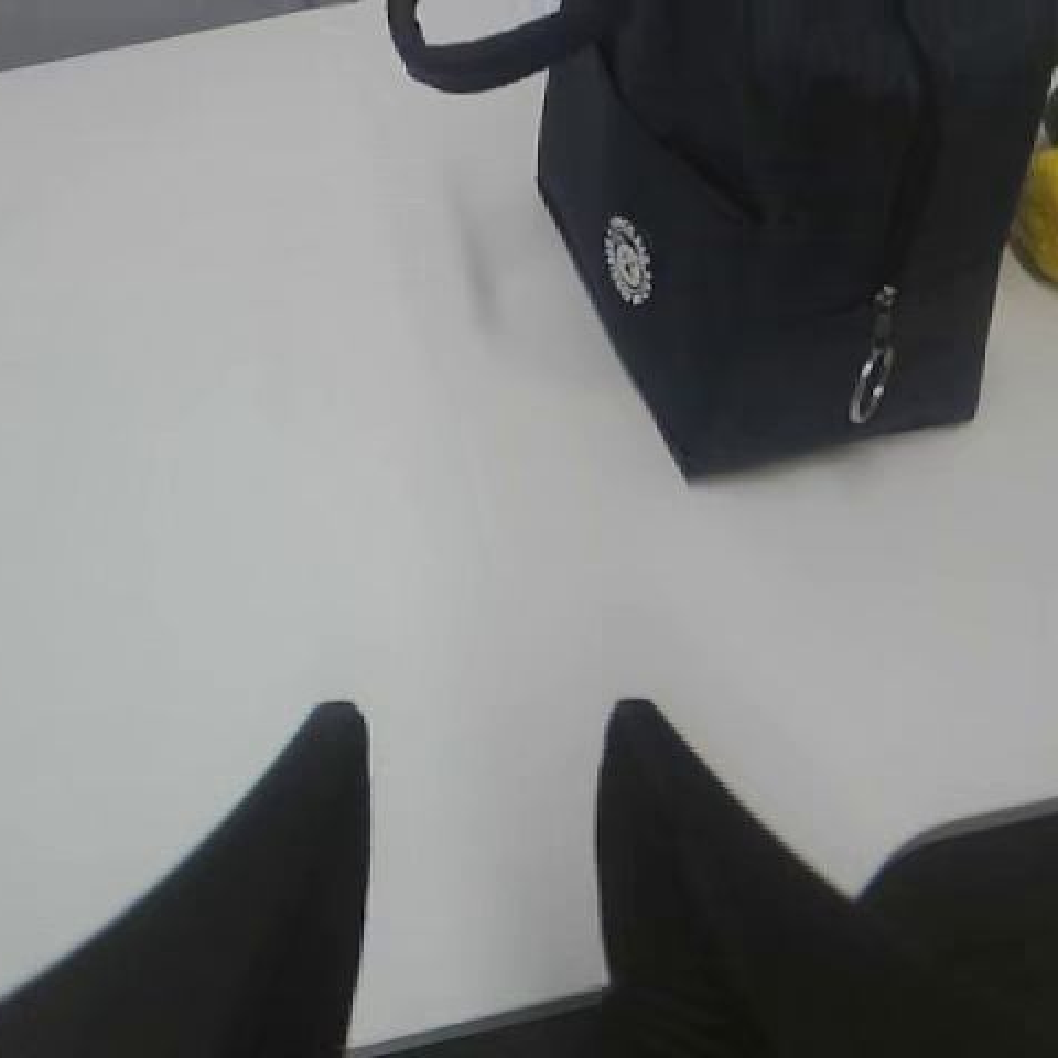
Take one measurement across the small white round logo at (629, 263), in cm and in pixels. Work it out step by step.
Real span ≈ 3.4 cm
Edges: (614, 216), (643, 302)
Span in the image = sqrt((643 - 614)^2 + (302 - 216)^2) = 91 px
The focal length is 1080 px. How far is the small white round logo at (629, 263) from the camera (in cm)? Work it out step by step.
Depth = focal length * real span / span in the image = 1080 * 3.4 / 91 = 40.4 cm
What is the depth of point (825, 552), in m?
0.41
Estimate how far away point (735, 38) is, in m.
0.31
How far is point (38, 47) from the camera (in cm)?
72.0
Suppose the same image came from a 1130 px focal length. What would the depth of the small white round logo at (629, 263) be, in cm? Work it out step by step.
Depth = focal length * real span / span in the image = 1130 * 3.4 / 91 = 42.2 cm
